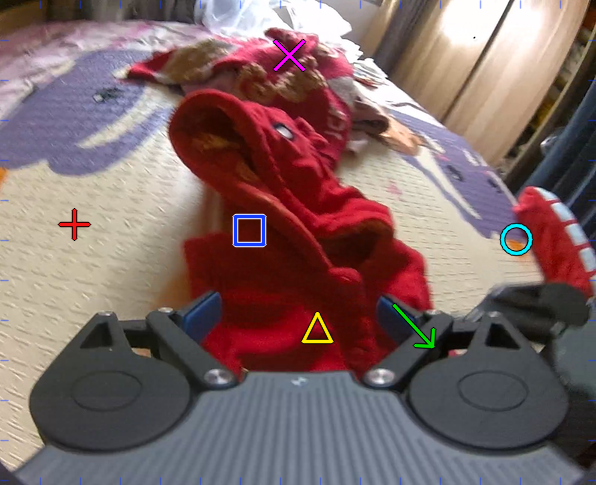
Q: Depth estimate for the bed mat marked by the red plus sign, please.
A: Maybe 18.9cm.
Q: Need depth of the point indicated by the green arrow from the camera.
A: 7.3cm or so.
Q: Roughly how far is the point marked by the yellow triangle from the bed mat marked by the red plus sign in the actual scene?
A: About 22.8cm apart.
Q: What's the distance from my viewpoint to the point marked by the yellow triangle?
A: Roughly 18.0cm from the viewpoint.
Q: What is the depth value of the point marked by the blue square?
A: It's about 20.2cm away.
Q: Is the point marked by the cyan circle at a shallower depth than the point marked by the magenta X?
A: No
